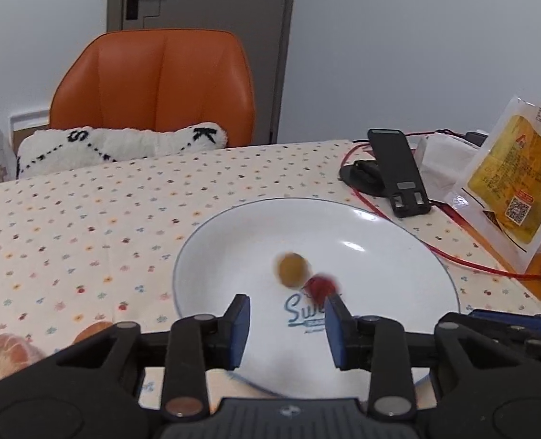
Q1. Measure the straight-line distance from point [362, 262] to point [400, 4]. In cm, please.
A1. 104

Q2. Is the white plate located at [217, 243] out past 20 centimetres from the camera?
A2. Yep

Q3. As seen in the photo, which lies farther from the camera: the peeled citrus located at [11, 355] or the dotted tablecloth located at [54, 234]?
A3. dotted tablecloth

Q4. what is distance of the olive-green round fruit located at [293, 270] to the camera
In cm, please.
A4. 28

Q5. Tell me the distance from the viewpoint to point [248, 40]. In cm, please.
A5. 157

Q6. Roughly how far is point [404, 323] from the dotted tablecloth located at [54, 234] in the actual scene? In cm, please.
A6. 33

Q7. Where along the depth axis is point [404, 323], counting from the camera? In cm, please.
A7. 25

Q8. Where along the depth axis is point [361, 268], counting from the camera? In cm, please.
A8. 30

